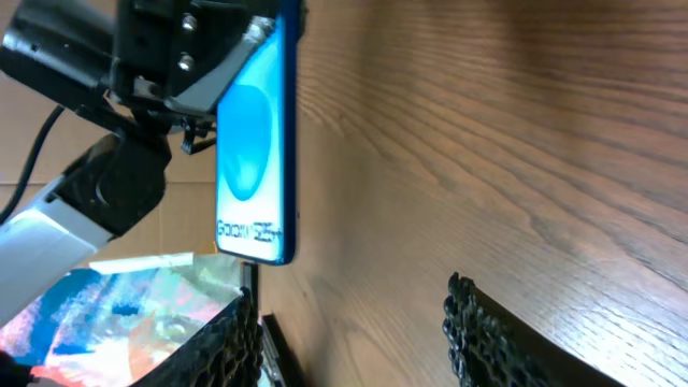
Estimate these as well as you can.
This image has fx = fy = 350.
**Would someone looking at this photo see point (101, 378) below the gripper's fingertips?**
Yes.

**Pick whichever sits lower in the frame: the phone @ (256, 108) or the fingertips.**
The fingertips.

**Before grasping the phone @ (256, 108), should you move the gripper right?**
No.

